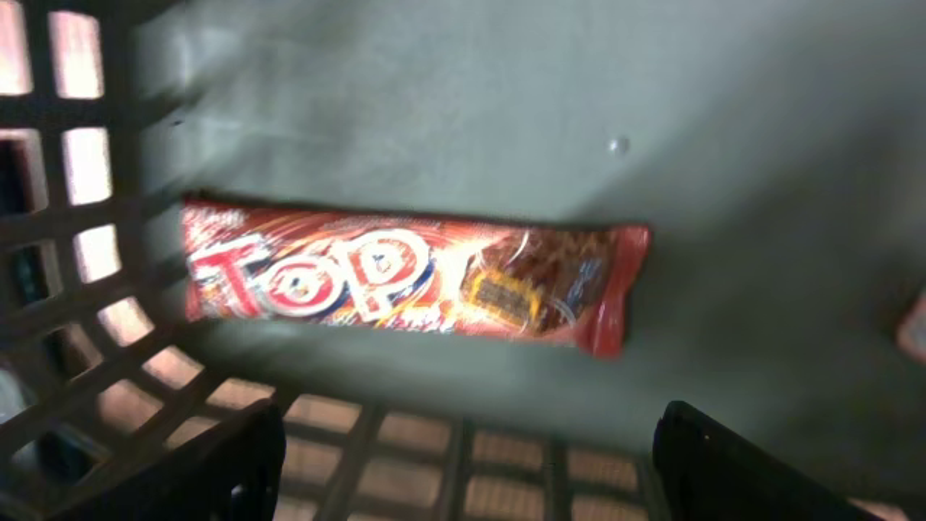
the red Top snack bar forward separation from the jaw tips along the gripper's pointing direction ... 77 mm
the red Top snack bar horizontal side vs hand ... left
